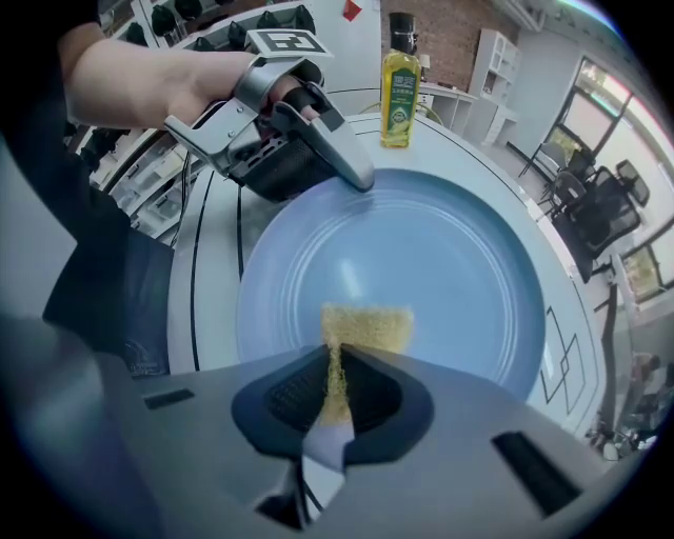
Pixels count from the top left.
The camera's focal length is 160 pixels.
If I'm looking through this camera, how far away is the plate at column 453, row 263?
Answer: 13.3 cm
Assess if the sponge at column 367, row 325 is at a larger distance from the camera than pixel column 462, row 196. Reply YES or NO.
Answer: NO
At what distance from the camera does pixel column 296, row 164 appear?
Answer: 13.7 cm
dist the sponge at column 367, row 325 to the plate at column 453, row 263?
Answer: 10.4 cm
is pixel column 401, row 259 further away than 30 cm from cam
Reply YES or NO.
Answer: NO
